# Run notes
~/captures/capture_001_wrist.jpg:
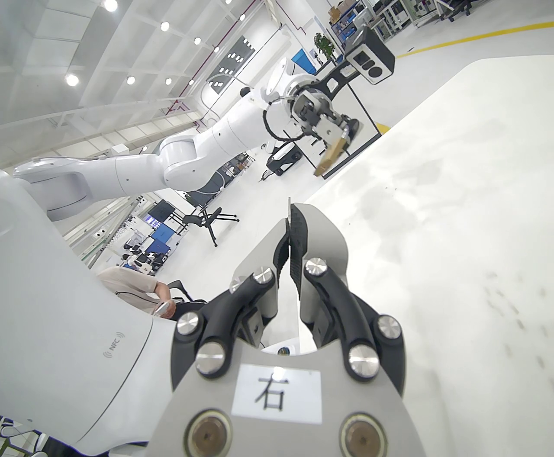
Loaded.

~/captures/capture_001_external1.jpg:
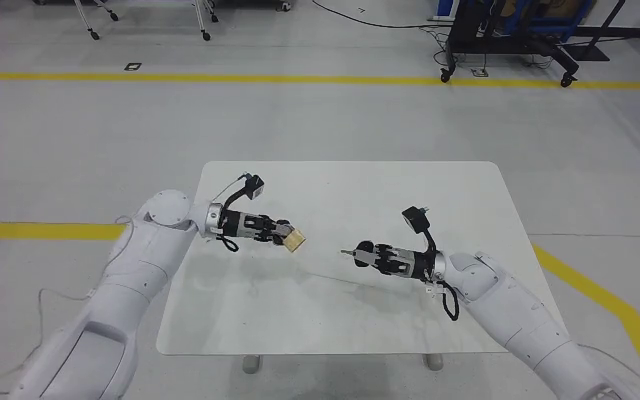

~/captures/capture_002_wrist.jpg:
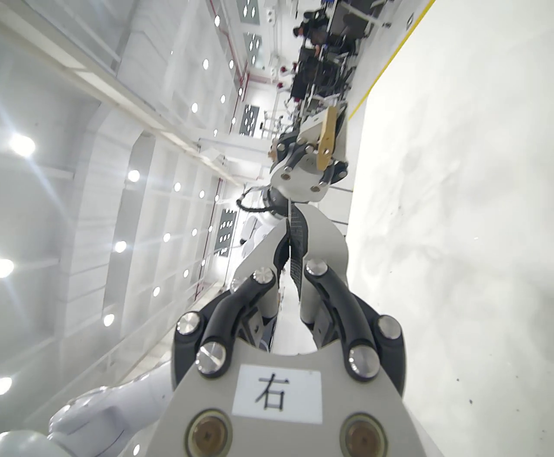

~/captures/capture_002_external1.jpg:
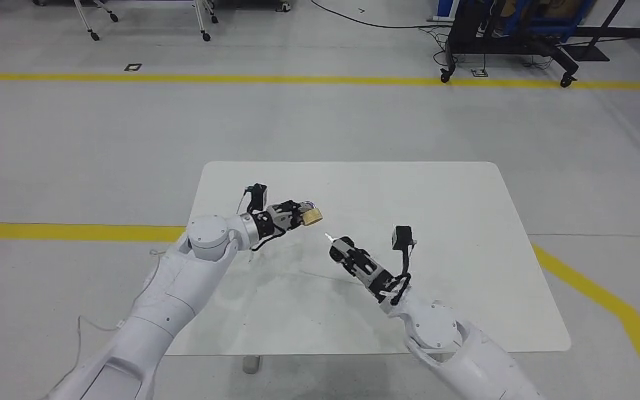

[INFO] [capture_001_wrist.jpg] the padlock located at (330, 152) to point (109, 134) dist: 6.1 m
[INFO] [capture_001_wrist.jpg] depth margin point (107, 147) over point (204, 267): 1.3 m
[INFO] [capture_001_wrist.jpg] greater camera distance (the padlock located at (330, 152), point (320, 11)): Point (320, 11)
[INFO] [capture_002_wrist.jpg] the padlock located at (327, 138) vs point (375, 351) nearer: Point (375, 351)
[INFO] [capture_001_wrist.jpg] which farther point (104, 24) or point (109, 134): Point (109, 134)
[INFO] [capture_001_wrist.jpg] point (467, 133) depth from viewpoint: 0.3 m
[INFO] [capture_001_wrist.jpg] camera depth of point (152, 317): 0.4 m
